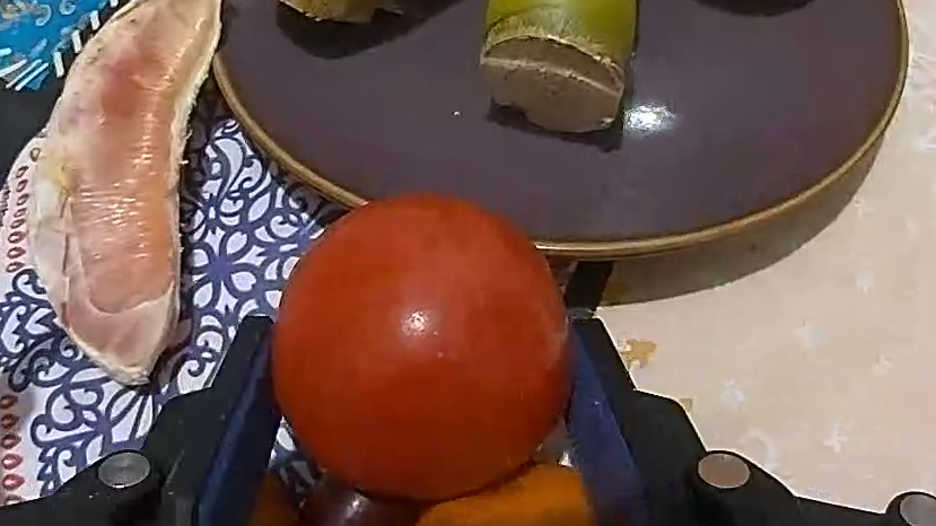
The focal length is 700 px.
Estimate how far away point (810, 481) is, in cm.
11.2
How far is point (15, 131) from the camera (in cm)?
19.6
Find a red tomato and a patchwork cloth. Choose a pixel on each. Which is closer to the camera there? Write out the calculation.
Red tomato: at (421, 335), depth ≈ 9.3 cm
Patchwork cloth: at (898, 356), depth ≈ 12.2 cm
Compare the depths: 9.3 < 12.2
Closer to the camera: red tomato
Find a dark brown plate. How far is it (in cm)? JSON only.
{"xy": [760, 96], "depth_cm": 15.6}
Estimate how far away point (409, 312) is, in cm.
9.5
